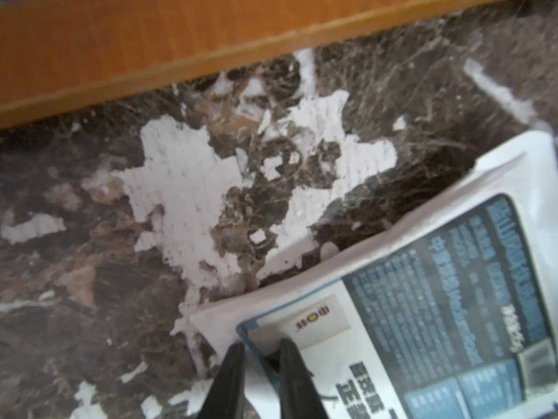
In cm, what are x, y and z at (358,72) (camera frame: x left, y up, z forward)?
(-2.5, 4.1, 8.4)

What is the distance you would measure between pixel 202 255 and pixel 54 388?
7.4 centimetres

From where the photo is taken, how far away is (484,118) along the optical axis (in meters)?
0.092

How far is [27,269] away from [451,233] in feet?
0.450

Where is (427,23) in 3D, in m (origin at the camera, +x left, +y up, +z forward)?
(-0.046, 0.054, 0.084)

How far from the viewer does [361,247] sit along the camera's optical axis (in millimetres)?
86

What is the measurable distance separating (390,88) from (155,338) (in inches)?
4.51

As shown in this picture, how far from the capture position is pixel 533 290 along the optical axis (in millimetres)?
87

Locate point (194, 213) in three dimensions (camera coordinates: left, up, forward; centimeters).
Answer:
(2.9, -0.1, 8.5)

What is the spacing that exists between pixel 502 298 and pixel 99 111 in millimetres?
138

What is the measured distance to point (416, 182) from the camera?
0.305 ft

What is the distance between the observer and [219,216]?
0.086m

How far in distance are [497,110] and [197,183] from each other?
103 millimetres

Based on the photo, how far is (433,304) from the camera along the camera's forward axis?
0.085m

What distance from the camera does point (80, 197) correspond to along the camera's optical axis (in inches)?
3.12

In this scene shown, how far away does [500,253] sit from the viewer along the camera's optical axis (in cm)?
8.4

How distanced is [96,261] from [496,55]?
0.147m

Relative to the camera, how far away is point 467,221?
3.20 inches
